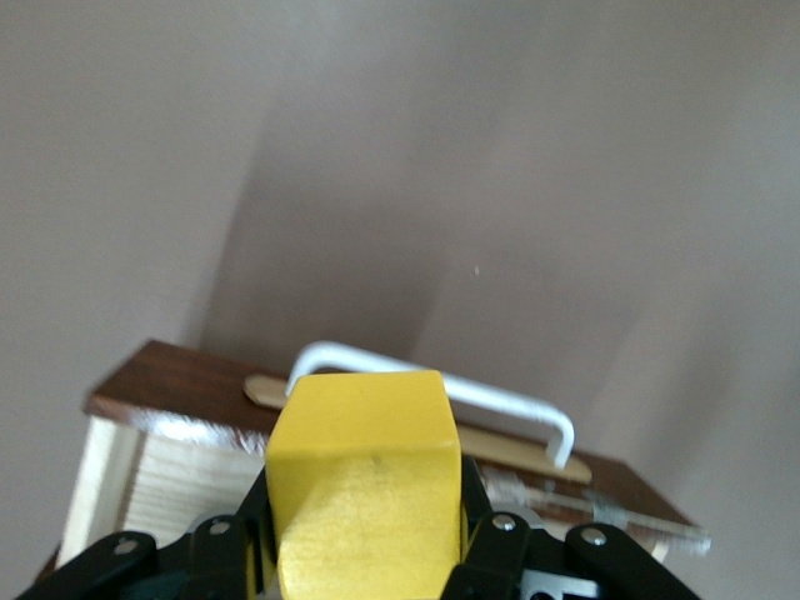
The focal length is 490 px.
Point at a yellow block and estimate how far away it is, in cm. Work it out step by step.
Position in the image: (363, 481)
Edges: (268, 486), (460, 486)
Apparent size = 460 − 268 = 192 px
Physical size ≈ 4.9 cm
Depth = focal length × physical size ÷ apparent size = 490 × 4.9 ÷ 192 = 12.5 cm
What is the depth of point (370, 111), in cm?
35.0
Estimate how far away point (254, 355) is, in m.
0.39
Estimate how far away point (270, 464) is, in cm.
12.2
